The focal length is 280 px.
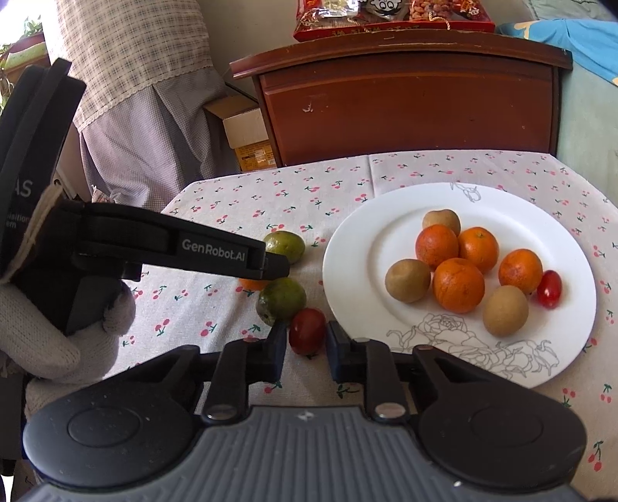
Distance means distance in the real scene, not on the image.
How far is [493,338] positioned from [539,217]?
0.130 m

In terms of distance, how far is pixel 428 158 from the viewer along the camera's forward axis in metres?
0.322

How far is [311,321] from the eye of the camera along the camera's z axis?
14.4 cm

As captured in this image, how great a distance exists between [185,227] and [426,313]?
13.9cm

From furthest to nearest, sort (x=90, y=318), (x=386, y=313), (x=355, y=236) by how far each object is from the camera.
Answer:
1. (x=355, y=236)
2. (x=386, y=313)
3. (x=90, y=318)

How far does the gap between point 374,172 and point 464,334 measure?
0.228m

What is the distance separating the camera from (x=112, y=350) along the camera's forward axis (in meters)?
0.123

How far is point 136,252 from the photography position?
89 millimetres

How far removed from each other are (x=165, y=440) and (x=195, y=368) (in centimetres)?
3.9

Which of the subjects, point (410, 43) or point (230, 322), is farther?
point (410, 43)

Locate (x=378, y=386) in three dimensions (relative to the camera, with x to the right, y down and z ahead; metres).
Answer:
(0.019, 0.033, 0.068)

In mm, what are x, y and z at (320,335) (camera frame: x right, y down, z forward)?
(8, 39, 145)

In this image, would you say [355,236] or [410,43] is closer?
[355,236]

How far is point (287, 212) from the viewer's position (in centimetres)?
29.4

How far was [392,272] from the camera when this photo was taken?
164 mm

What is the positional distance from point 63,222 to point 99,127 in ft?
1.867

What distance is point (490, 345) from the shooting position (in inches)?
5.12

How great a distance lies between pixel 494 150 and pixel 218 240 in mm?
386

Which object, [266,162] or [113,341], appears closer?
[113,341]

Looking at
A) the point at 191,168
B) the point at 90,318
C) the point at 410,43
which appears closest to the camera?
the point at 90,318

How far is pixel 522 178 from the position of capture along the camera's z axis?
25.4cm

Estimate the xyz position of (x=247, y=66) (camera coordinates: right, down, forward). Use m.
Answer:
(-0.080, -0.267, 0.328)

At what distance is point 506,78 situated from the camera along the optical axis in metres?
0.254
